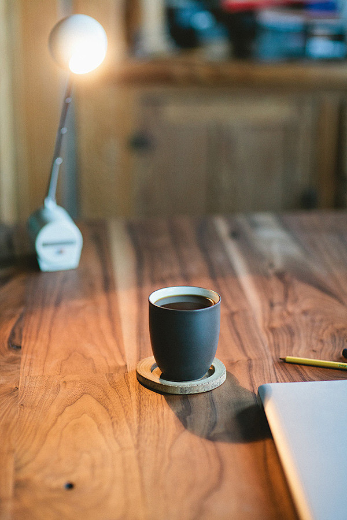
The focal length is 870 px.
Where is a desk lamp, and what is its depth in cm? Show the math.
Location: (52, 217)
Edge pixels: (50, 269), (80, 14)
Span in the image = sqrt((80 - 50)^2 + (269 - 14)^2) = 257 px
Actual span: about 38.2 cm
Distance from the camera = focal length * actual span / span in the image = 870 * 38.2 / 257 = 129.3 cm
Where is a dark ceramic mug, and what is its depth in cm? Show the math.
Location: (184, 330)
Edge pixels: (183, 380), (185, 285)
Span in the image = sqrt((185 - 183)^2 + (380 - 285)^2) = 95 px
Actual span: about 10.6 cm
Distance from the camera = focal length * actual span / span in the image = 870 * 10.6 / 95 = 97.1 cm
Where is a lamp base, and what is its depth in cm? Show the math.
Location: (55, 238)
Edge pixels: (44, 200), (65, 269)
Span in the image = sqrt((65 - 44)^2 + (269 - 200)^2) = 72 px
Actual span: about 10.8 cm
Distance from the camera = focal length * actual span / span in the image = 870 * 10.8 / 72 = 130.5 cm
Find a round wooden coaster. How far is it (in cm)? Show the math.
Location: (178, 387)
Edge pixels: (137, 377), (224, 380)
Span in the image = sqrt((224 - 137)^2 + (380 - 377)^2) = 87 px
Actual span: about 9.9 cm
Distance from the camera = focal length * actual span / span in the image = 870 * 9.9 / 87 = 99.0 cm
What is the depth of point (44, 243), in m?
1.298
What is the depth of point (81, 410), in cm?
95.3
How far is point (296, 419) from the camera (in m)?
0.913
